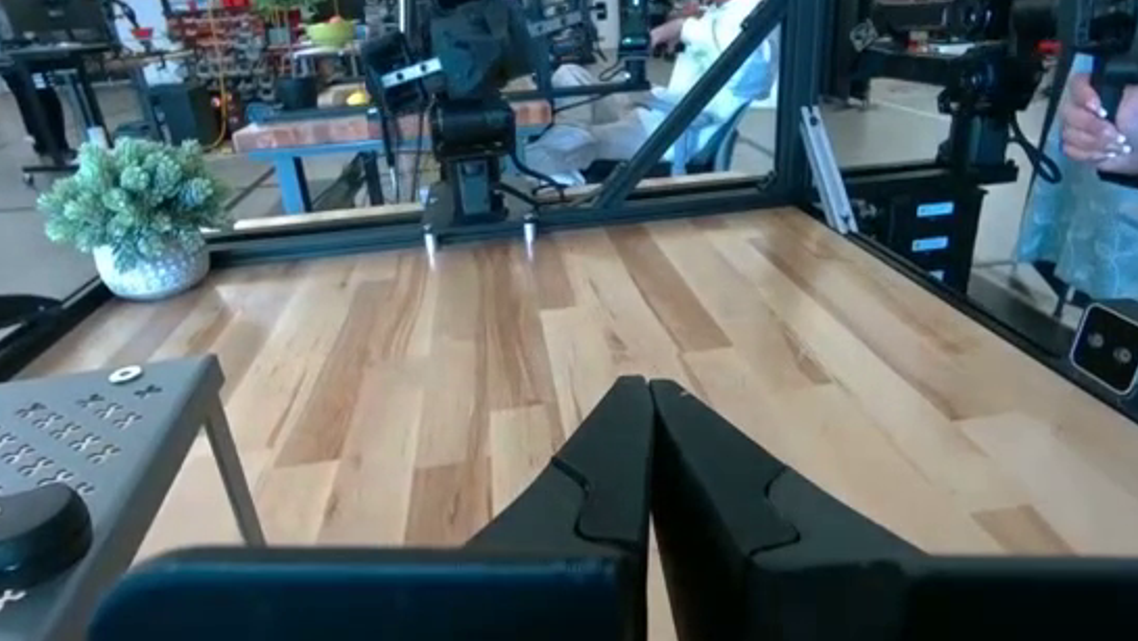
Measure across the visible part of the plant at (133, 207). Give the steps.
Actual span ≈ 11.4 cm
Edge pixels: (133, 140), (133, 266)
Span in the image = 266 − 140 = 126 px
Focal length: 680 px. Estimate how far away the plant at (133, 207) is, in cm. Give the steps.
Depth = focal length × actual span / span in the image = 680 × 11.4 / 126 = 61.5 cm
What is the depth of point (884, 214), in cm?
81.3
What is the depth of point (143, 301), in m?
0.653
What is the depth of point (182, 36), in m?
4.210
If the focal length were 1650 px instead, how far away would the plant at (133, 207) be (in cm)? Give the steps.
Depth = focal length × actual span / span in the image = 1650 × 11.4 / 126 = 149.3 cm
